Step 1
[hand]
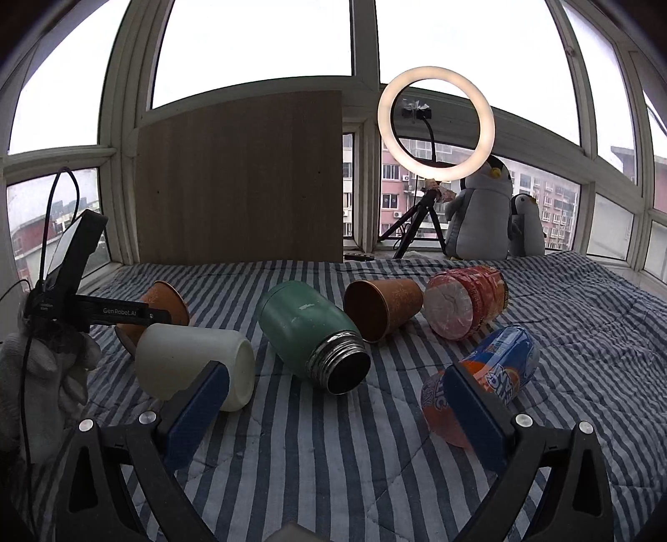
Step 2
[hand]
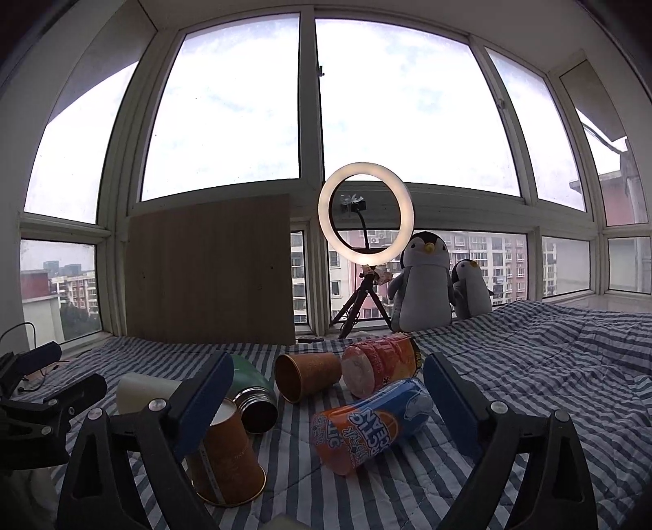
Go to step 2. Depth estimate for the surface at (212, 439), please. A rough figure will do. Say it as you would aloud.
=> fourteen centimetres
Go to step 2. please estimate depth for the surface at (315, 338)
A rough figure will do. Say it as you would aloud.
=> sixty-seven centimetres
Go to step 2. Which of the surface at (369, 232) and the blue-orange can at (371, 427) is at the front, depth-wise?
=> the blue-orange can at (371, 427)
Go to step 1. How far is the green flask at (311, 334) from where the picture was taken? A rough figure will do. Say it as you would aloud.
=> twenty-one centimetres
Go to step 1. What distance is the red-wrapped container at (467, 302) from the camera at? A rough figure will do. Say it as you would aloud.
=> twenty-six centimetres
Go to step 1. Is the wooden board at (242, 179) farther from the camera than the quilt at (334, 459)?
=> yep
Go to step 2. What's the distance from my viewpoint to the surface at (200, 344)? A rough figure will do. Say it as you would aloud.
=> fifty-seven centimetres
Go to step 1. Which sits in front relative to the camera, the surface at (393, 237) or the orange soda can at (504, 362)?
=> the orange soda can at (504, 362)
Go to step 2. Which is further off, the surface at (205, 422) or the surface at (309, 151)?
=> the surface at (309, 151)
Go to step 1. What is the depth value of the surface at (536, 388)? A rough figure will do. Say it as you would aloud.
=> twenty centimetres
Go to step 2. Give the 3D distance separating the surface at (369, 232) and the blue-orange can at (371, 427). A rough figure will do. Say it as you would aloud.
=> fifty-six centimetres
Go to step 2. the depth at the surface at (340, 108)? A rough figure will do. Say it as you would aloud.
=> seventy-two centimetres
